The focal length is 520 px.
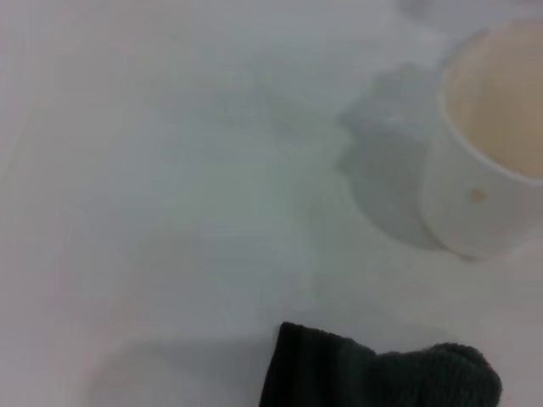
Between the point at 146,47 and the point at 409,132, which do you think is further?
the point at 146,47

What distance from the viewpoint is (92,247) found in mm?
249

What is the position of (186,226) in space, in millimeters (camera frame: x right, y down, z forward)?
(-39, 10, 252)

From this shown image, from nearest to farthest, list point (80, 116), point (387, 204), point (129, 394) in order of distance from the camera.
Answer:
point (129, 394) < point (387, 204) < point (80, 116)

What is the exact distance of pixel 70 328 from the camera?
0.762 ft

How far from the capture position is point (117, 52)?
30.4 centimetres

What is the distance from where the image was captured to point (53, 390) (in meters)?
0.221

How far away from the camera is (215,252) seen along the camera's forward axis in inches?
9.67

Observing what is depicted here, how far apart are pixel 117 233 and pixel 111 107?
0.254 ft

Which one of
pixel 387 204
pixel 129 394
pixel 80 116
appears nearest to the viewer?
pixel 129 394

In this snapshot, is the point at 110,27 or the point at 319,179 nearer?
the point at 319,179

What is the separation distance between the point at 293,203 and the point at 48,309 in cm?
12.3

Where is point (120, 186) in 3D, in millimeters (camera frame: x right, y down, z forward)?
(-74, -10, 264)

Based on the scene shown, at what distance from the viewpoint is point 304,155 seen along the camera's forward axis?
0.877 feet

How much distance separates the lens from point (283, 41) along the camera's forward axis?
11.90 inches

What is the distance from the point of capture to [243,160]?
26.8 centimetres

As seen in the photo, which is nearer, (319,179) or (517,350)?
(517,350)

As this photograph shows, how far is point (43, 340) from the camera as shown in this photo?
0.756 ft

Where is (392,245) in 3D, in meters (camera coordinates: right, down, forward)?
(0.059, 0.019, 0.243)

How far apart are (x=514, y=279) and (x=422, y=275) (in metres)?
0.040

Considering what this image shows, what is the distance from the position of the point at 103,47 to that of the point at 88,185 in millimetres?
92

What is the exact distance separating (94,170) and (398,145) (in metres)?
0.157
